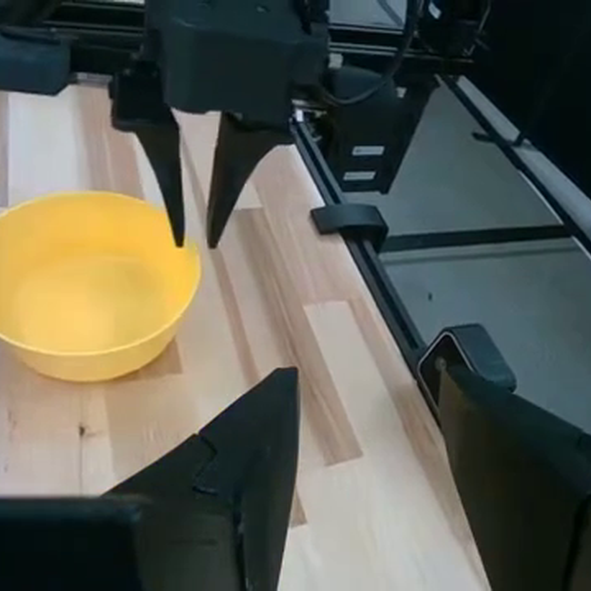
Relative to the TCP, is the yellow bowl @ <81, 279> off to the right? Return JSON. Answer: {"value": false}
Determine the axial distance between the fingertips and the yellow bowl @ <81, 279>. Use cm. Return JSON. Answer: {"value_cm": 21.8}
